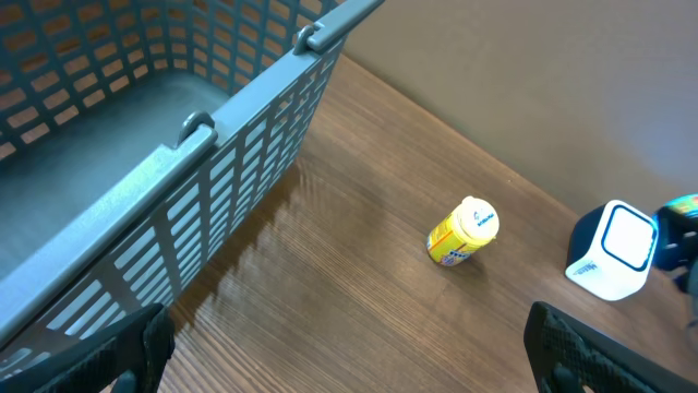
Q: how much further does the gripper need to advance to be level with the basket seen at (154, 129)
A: Approximately 36.5 cm.
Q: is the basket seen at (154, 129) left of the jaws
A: Yes.
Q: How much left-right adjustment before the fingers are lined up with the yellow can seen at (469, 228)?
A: Right 14.0 cm.
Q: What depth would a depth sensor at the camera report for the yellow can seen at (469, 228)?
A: Approximately 41.3 cm.
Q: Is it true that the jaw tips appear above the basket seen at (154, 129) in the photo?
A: No.
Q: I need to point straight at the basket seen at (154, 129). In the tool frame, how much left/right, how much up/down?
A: Left 24.8 cm and down 4.6 cm.
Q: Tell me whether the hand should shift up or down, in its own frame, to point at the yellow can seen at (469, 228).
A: Down.
